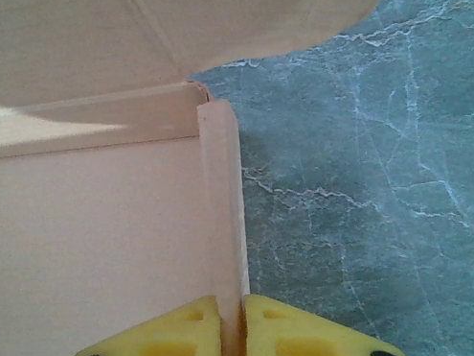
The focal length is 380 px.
[request] how much do we shift the wrist sideways to center the fingers on the box near 83,197
Give it in cm. Reply in plain English.
[reply] The sideways correction needed to align the end effector with the box near 83,197 is 5.2 cm left.
[request] How far forward until the jaws are level with the box near 83,197, in cm? Reply in plain English.
[reply] Projected onto the approach axis, the distance from the fingertips to the box near 83,197 comes to 4.2 cm.
